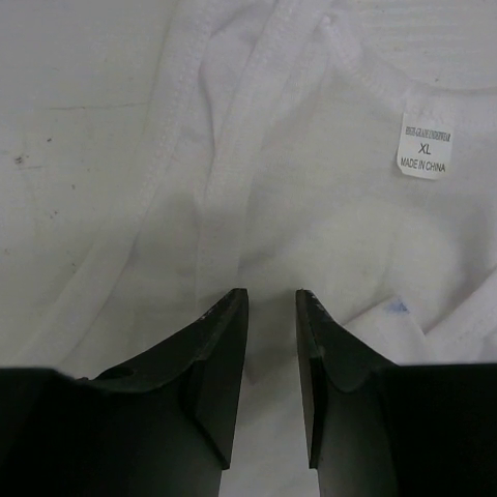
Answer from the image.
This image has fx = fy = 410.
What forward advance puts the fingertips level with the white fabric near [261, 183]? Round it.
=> 3 cm from the fingertips.
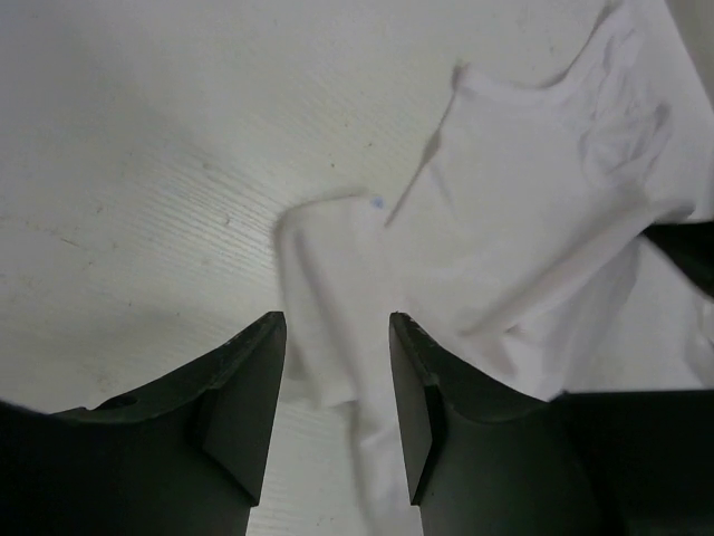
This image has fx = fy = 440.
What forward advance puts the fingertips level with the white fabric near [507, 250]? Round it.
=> 14 cm from the fingertips.
